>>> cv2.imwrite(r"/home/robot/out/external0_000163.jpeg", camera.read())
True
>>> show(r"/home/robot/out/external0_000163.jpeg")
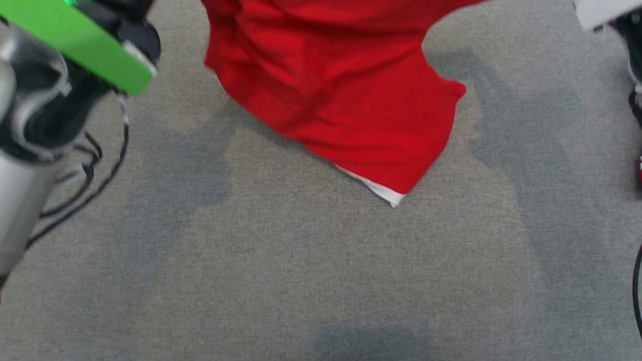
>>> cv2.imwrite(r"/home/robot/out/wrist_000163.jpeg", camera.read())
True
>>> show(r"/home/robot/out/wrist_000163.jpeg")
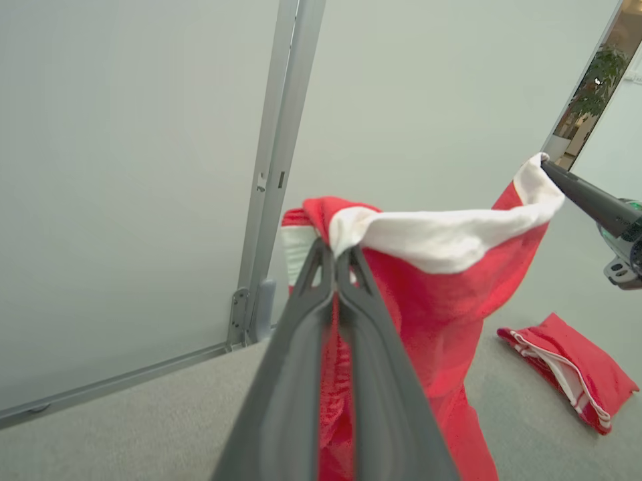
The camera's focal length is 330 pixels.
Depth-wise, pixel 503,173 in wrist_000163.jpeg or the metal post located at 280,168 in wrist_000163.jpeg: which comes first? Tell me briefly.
Going with the metal post located at 280,168 in wrist_000163.jpeg.

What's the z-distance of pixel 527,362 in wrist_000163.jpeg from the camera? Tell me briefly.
About 21.6 inches.

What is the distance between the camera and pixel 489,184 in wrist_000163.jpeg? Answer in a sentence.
It's about 39.9 inches away.

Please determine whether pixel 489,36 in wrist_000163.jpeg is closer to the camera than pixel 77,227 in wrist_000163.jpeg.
no

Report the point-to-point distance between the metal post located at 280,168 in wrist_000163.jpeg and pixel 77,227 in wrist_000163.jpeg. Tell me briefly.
roughly 12.8 inches

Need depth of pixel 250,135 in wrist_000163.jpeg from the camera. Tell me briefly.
Approximately 20.2 inches.

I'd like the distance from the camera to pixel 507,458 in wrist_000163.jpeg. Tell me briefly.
Depth: 14.9 inches.

